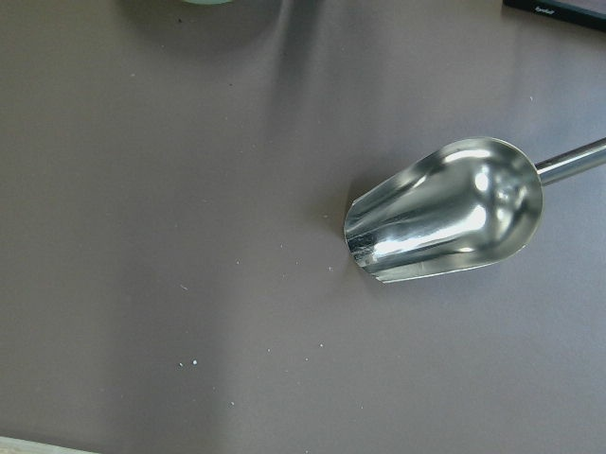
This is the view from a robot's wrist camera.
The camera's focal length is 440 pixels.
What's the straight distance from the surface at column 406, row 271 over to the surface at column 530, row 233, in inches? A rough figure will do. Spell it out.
Four inches.
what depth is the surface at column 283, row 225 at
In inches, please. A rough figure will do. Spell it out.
Fourteen inches.
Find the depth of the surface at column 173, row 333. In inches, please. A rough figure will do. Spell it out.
Fourteen inches.
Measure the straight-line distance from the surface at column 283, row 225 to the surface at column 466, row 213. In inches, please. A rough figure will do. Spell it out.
Six inches.
